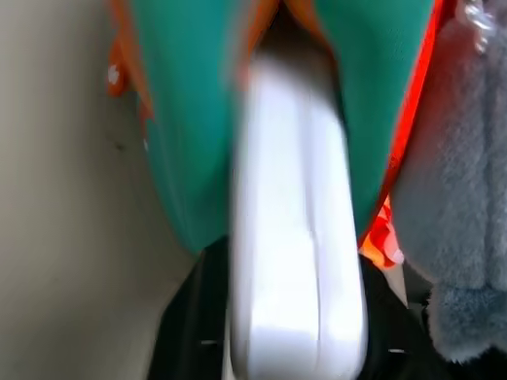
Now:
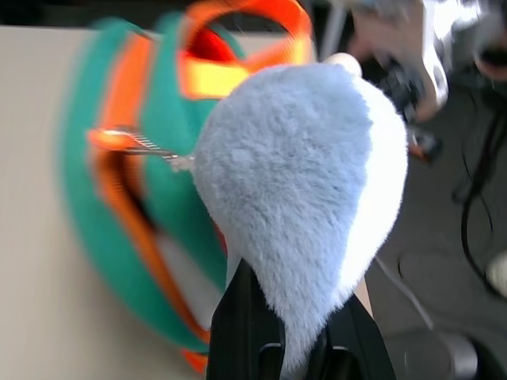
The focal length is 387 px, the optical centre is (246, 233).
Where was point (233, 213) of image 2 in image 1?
moved
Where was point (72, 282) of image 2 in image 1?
[8, 149]
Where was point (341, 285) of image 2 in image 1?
moved
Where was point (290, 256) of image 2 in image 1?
moved
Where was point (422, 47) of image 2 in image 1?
out of view
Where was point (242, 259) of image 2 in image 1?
on the gripper
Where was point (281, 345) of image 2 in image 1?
on the gripper
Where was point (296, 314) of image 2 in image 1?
moved
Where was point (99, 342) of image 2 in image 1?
[57, 234]
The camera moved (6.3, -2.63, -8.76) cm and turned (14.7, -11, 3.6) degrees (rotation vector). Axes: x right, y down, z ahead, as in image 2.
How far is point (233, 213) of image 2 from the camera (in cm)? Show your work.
Match in image 1: it moved, so can't triangulate
Estimated depth ≈ 10.4 cm
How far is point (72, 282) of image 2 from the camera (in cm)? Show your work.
Match in image 1: (8, 149)
Lens distortion: small
Corrected for the turn = (8, 149) rotated by (-14.7, 11, -3.6) degrees = (102, 264)
Shift in x = 102 − 72 = 30 px
Pixels from centre = 102 − 246 = -144 px
Depth = (focal length × move right − pixels from centre × move ahead) ÷ shift = (387 × 6.3 − (-144) × (-8.76)) ÷ 30 = (2438.1 − 1261.44) ÷ 30 = 1176.66 ÷ 30 = 39.2 cm
